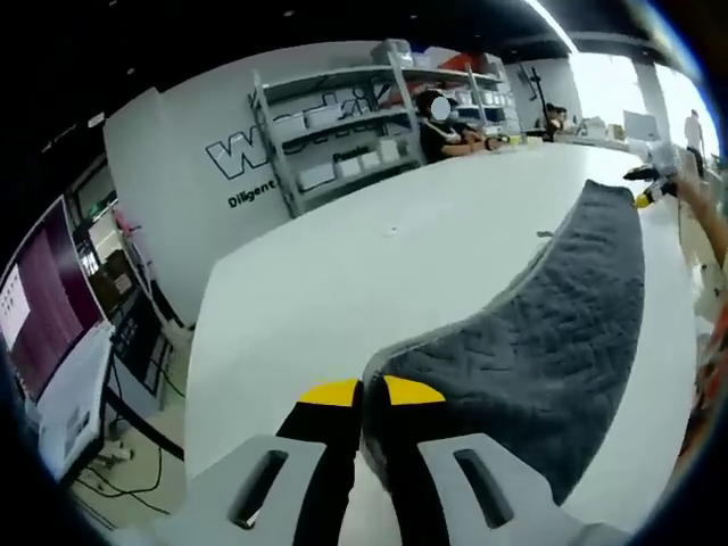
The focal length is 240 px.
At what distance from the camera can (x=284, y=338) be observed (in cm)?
19.0

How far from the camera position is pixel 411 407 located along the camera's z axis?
8.0 centimetres

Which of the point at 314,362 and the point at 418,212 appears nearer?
the point at 314,362

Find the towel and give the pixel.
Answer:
(546, 330)

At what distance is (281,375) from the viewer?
0.162m

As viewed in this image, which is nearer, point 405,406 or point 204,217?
point 405,406

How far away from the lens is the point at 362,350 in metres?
0.171

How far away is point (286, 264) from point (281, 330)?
10.3 cm

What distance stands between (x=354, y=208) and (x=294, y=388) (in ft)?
0.926

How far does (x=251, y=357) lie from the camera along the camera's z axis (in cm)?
17.8

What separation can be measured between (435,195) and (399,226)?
115 millimetres

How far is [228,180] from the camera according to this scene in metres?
1.935

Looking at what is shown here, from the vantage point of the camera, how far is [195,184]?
5.709 feet

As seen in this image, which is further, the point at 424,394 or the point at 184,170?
the point at 184,170

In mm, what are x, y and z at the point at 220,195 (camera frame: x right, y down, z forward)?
(-1439, -759, 1937)

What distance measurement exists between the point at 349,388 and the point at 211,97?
2645mm

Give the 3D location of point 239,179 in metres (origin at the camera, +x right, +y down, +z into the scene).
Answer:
(-1.263, -0.922, 1.997)

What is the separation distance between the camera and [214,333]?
205 mm
